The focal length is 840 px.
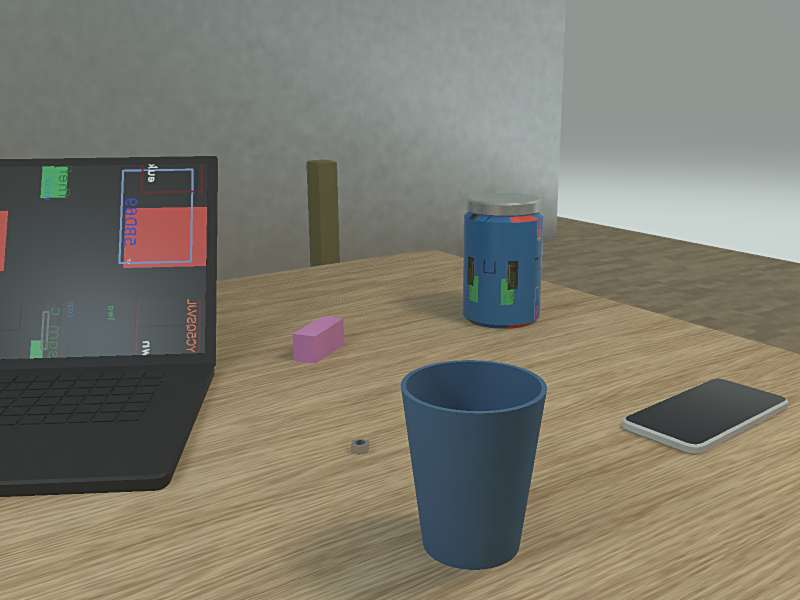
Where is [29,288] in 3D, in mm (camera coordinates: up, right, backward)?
(11, -353, -798)

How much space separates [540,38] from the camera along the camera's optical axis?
18.193 ft

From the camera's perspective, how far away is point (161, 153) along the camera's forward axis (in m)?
3.71

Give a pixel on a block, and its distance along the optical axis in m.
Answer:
(318, 339), 0.822 m

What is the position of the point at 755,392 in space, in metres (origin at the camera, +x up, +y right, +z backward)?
(-0.079, 0.305, -0.718)

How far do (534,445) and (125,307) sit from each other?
1.561ft

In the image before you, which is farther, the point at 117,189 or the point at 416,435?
the point at 117,189

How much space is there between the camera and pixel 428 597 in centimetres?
45.7

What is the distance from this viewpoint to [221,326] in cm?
94.4

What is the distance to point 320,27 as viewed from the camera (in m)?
4.22

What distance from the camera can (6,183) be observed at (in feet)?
2.70

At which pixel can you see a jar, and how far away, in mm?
[502, 260], 900 mm

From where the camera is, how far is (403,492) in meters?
0.57

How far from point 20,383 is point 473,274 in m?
0.47

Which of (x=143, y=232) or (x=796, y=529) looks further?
(x=143, y=232)

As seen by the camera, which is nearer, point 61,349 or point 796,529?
point 796,529

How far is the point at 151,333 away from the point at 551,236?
214.85 inches

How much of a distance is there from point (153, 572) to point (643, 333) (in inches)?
23.58

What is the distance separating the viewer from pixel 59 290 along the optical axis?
2.622 feet
